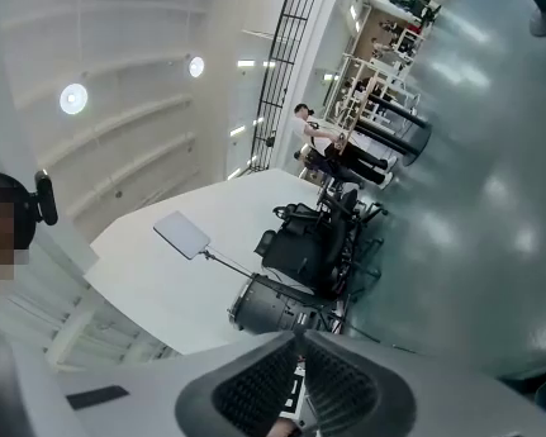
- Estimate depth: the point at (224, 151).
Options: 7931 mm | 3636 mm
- 7931 mm
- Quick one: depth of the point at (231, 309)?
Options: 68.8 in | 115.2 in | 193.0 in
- 68.8 in
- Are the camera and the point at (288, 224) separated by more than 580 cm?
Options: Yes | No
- No
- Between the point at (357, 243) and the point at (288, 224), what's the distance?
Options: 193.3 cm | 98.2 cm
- 98.2 cm
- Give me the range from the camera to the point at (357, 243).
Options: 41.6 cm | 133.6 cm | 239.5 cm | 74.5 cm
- 239.5 cm
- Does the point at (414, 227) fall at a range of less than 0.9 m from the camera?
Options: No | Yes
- No
